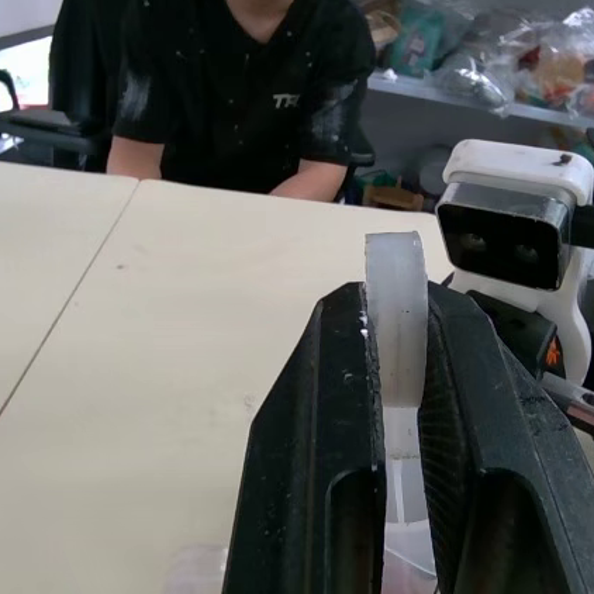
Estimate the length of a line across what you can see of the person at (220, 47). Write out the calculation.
True size ≈ 39.5 cm
Edge pixels: (124, 36), (374, 66)
Size in pixels = sqrt((374 - 124)^2 + (66 - 36)^2) = 252 px
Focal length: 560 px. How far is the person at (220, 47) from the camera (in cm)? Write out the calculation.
Depth = focal length * true size / size in pixels = 560 * 39.5 / 252 = 87.8 cm
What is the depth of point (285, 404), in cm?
6.9
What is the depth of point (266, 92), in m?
0.869
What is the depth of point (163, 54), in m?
0.834
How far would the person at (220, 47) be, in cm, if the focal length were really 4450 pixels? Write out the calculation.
Depth = focal length * true size / size in pixels = 4450 * 39.5 / 252 = 697.5 cm
